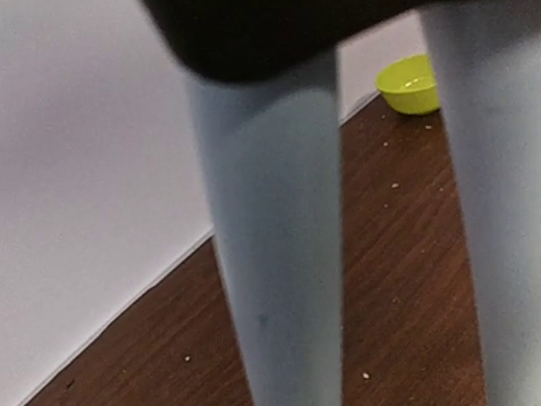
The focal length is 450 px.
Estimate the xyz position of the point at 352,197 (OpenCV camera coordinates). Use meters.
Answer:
(0.091, -0.006, 0.493)

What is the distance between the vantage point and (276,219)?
4.4 cm

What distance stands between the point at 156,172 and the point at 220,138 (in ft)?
1.642

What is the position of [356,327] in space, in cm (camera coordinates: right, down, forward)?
(7.1, 10.3, 36.0)

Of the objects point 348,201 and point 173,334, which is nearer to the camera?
point 173,334

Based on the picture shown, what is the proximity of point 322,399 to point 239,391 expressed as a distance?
32.8 cm

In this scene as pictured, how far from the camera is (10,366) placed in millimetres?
469

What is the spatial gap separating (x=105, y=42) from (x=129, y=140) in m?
0.114

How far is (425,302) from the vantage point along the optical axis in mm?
348

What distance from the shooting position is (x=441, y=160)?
0.476 m

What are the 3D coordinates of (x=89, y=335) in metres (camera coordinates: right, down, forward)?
(-0.223, 0.159, 0.505)

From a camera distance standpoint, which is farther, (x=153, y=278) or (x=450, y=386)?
(x=153, y=278)

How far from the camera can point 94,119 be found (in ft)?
1.532

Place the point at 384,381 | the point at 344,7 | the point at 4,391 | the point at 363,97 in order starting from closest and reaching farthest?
1. the point at 344,7
2. the point at 384,381
3. the point at 4,391
4. the point at 363,97

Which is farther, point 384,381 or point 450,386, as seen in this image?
point 384,381

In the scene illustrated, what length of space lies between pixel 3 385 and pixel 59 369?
8.5 cm

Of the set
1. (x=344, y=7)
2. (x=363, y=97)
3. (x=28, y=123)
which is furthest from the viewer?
(x=363, y=97)

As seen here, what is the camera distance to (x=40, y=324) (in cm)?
48.2

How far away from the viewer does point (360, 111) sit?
0.635m

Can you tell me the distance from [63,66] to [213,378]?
0.350 m

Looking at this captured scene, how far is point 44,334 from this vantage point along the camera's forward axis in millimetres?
487

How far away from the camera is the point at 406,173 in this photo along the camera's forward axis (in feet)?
1.589

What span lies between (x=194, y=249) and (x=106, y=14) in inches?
11.66
